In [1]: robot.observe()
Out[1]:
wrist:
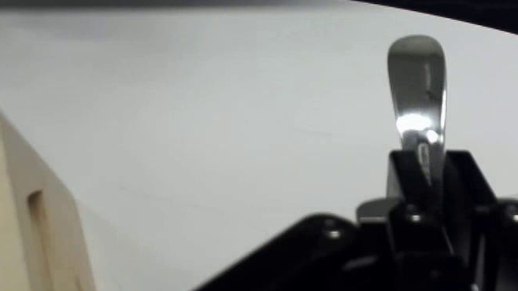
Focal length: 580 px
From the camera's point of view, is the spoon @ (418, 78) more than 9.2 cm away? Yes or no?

Yes

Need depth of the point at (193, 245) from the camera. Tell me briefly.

29.8 cm from the camera.

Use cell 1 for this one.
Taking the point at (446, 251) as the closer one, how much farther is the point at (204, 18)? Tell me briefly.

Roughly 22.7 cm farther from the camera.

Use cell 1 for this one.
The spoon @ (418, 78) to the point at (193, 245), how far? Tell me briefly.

My estimate is 15.9 cm.

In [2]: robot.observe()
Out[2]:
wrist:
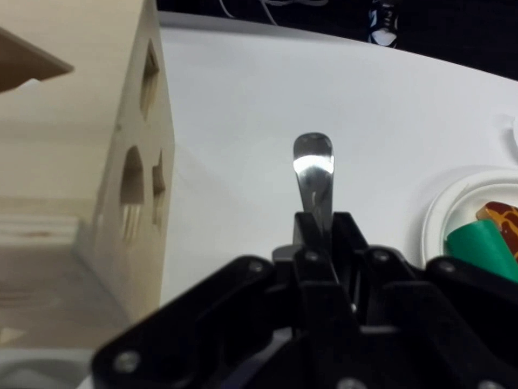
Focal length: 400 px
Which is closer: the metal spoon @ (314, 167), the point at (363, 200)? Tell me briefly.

The closer one is the metal spoon @ (314, 167).

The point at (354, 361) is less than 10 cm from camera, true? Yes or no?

Yes

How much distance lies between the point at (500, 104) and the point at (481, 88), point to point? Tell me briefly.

The distance is about 2.1 cm.

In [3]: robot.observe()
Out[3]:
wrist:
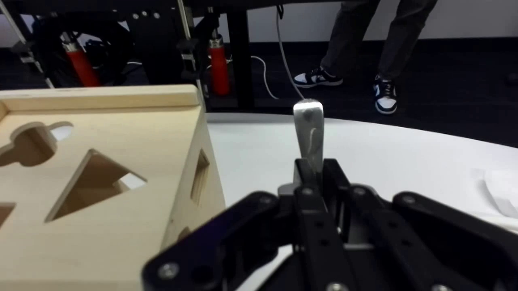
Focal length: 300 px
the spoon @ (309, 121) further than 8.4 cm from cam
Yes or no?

Yes

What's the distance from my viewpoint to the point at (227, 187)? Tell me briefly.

That's 31.2 cm.

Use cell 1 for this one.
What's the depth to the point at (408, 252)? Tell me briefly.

10.5 cm.

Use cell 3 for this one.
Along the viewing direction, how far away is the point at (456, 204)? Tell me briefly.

Estimated at 28.5 cm.

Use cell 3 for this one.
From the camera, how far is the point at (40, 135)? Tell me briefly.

About 20.2 cm.

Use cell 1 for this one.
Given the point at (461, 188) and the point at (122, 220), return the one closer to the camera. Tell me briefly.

The point at (461, 188), it seems.

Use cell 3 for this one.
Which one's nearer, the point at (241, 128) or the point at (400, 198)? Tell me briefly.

The point at (400, 198) is the nearer one.

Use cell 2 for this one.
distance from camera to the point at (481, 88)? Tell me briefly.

Its depth is about 34.1 cm.

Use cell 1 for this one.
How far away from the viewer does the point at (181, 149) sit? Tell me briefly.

Estimated at 31.3 cm.

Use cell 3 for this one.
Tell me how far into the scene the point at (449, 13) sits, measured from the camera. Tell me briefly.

It's about 187.1 cm away.

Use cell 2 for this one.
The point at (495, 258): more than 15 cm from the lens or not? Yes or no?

Yes

